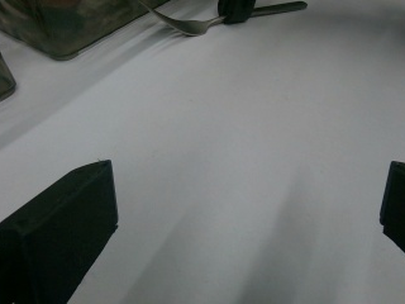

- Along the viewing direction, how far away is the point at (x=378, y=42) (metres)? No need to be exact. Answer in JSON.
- {"value_m": 0.27}
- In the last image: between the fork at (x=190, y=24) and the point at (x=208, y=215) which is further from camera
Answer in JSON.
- {"value": "fork at (x=190, y=24)"}
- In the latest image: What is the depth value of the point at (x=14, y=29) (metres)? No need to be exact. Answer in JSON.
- {"value_m": 0.20}
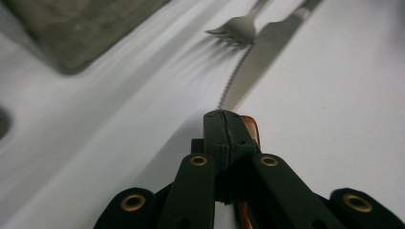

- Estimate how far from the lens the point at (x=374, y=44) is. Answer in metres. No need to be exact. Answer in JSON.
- {"value_m": 0.17}
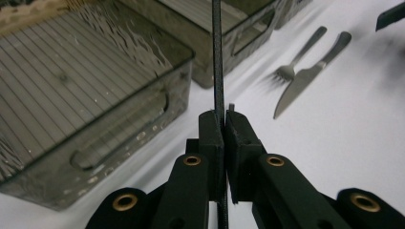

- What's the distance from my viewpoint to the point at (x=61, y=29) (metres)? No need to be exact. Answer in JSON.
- {"value_m": 0.28}
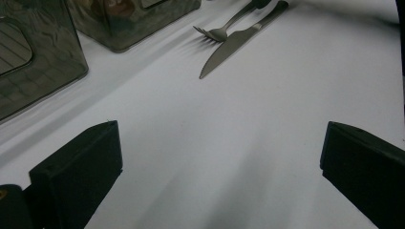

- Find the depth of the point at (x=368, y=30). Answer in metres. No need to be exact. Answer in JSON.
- {"value_m": 0.31}
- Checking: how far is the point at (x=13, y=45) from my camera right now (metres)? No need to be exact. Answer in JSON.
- {"value_m": 0.12}
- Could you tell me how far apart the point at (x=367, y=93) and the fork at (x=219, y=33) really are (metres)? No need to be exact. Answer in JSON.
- {"value_m": 0.18}
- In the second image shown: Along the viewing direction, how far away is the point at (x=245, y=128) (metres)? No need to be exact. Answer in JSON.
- {"value_m": 0.09}
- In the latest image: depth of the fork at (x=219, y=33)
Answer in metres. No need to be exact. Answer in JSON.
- {"value_m": 0.25}
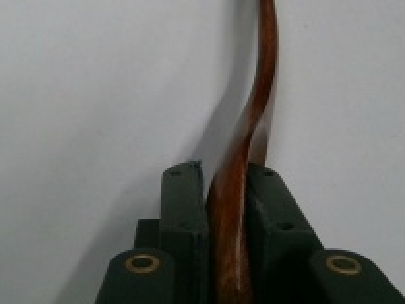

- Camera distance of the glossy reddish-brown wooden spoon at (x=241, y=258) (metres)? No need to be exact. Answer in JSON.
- {"value_m": 0.08}
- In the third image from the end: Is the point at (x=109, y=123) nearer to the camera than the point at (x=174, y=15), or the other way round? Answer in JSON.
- {"value": "point at (x=109, y=123)"}
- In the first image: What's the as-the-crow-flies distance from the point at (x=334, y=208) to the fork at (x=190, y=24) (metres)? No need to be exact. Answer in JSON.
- {"value_m": 0.19}
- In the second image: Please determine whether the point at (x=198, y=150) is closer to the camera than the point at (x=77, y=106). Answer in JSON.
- {"value": true}
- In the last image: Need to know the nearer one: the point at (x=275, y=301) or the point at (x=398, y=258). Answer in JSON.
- {"value": "point at (x=275, y=301)"}
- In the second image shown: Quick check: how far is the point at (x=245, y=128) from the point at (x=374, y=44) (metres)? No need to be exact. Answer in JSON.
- {"value_m": 0.17}
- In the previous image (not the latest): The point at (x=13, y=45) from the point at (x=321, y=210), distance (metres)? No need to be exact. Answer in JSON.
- {"value_m": 0.22}
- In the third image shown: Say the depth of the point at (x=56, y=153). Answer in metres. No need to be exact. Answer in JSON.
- {"value_m": 0.12}
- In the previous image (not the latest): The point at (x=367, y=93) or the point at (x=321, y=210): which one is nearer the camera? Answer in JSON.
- {"value": "point at (x=321, y=210)"}
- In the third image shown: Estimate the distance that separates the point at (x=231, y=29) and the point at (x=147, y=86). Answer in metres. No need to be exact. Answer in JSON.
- {"value_m": 0.10}
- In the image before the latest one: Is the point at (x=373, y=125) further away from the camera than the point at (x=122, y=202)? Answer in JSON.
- {"value": true}
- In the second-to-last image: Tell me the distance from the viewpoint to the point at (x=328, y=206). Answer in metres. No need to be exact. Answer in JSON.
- {"value_m": 0.14}
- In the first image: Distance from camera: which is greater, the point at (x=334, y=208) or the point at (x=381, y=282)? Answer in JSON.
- {"value": "point at (x=334, y=208)"}
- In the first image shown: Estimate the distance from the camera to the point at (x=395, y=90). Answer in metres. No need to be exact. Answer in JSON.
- {"value_m": 0.22}
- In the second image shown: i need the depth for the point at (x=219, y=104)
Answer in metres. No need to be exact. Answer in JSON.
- {"value_m": 0.13}
